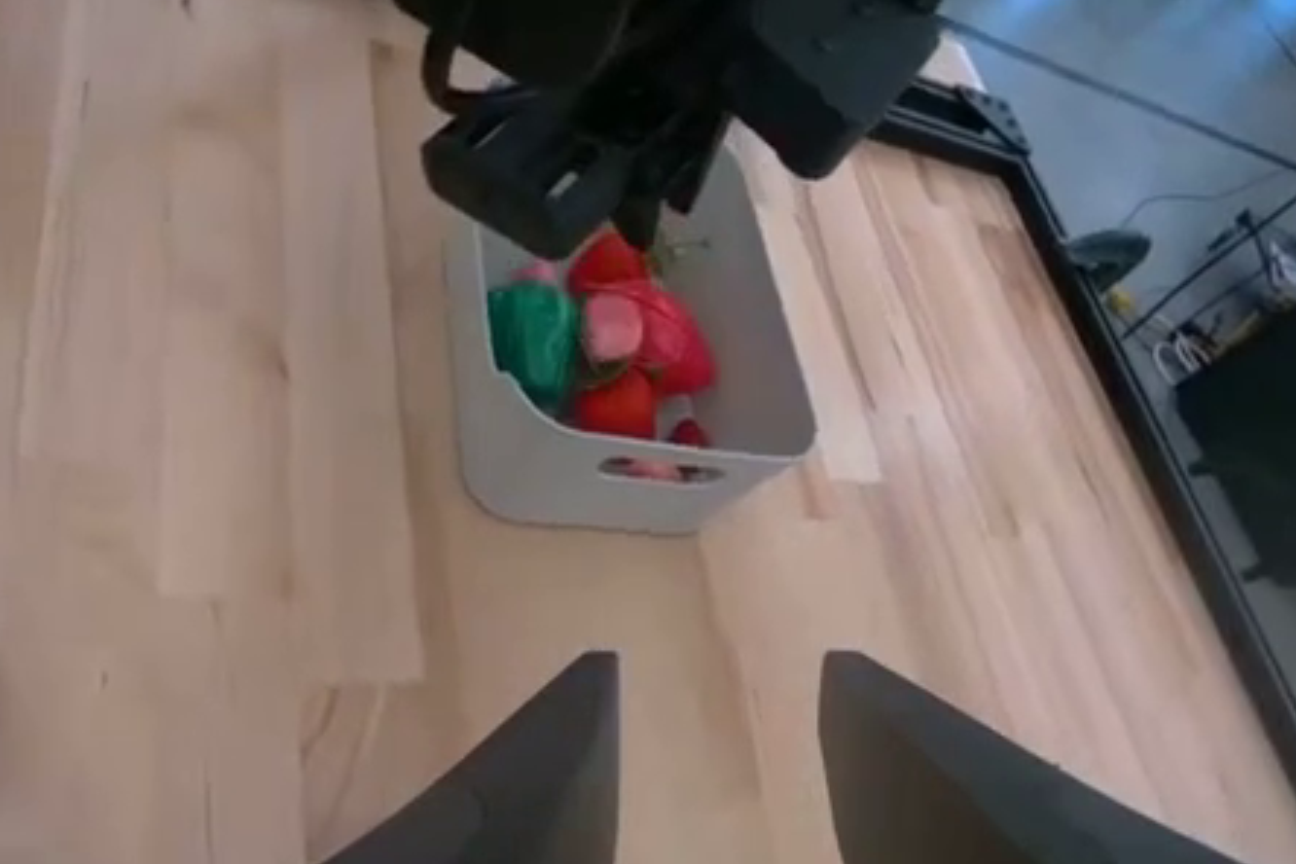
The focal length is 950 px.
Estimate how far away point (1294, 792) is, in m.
0.571
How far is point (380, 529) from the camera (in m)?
0.380
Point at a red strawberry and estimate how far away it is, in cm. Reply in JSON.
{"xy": [614, 410], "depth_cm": 42.4}
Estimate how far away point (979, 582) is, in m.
0.532
